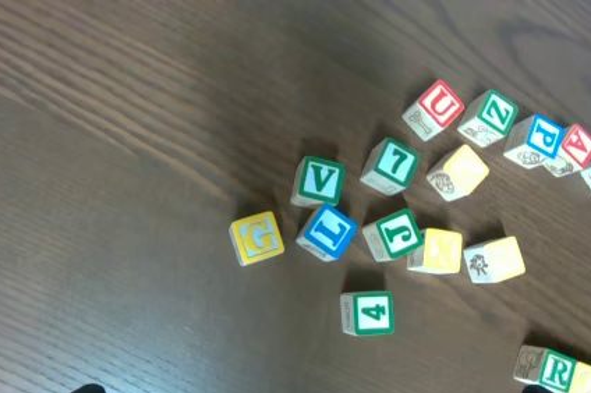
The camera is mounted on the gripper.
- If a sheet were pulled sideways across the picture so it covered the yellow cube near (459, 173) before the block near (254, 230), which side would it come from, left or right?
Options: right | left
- right
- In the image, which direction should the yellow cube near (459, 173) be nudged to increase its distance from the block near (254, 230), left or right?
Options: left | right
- right
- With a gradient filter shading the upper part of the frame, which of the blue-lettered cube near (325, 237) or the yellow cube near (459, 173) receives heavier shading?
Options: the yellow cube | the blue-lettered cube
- the yellow cube
